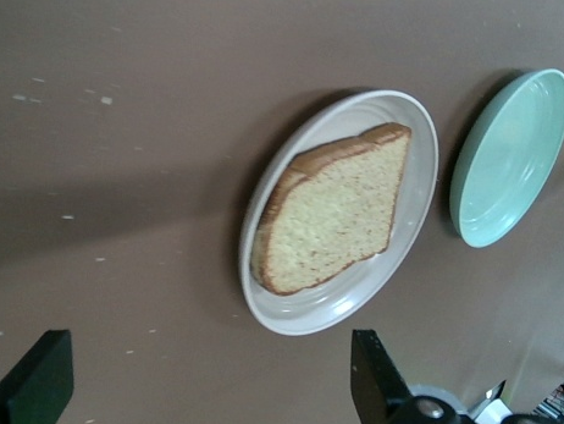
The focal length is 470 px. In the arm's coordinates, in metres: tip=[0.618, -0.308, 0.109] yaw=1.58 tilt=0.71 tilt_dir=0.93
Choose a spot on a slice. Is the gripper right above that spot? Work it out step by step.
Slice: pixel (327, 219)
Going straight down, the gripper lands at: (97, 193)
Error right in the picture ≈ 0.155 m
Error up in the picture ≈ -0.071 m
Picture right, in the arm's axes = (cos(yaw), sin(yaw)) = (cos(1.58), sin(1.58)) = (-0.009, 1.000)
Picture up, in the arm's axes = (-sin(yaw), cos(yaw)) = (-1.000, -0.009)
Move = error right · picture right + error up · picture up = 0.155 · (-0.009, 1.000) + (-0.071) · (-1.000, -0.009) = (0.070, 0.156) m
Target = tip + move = (0.618, -0.308) + (0.070, 0.156) = (0.688, -0.152) m
Distance to move = √(0.070² + 0.156²) = 0.171 m
Lined up (within 0.02 m)? 0.171 ≥ 0.02, so no
